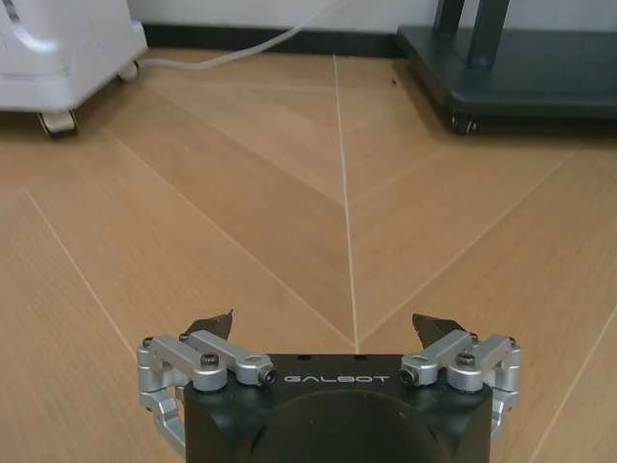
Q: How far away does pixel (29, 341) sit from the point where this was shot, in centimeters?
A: Pixel (29, 341) sits 30.9 centimeters from the camera.
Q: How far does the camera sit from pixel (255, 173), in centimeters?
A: From where the picture was taken, pixel (255, 173) is about 51.6 centimeters away.
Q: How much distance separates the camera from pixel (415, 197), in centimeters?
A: From where the picture was taken, pixel (415, 197) is about 49.1 centimeters away.
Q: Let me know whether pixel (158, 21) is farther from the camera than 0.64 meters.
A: yes
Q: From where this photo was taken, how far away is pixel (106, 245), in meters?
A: Pixel (106, 245) appears at a camera distance of 0.397 meters.
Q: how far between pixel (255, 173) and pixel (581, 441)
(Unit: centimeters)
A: Between pixel (255, 173) and pixel (581, 441), the distance is 42.7 centimeters.
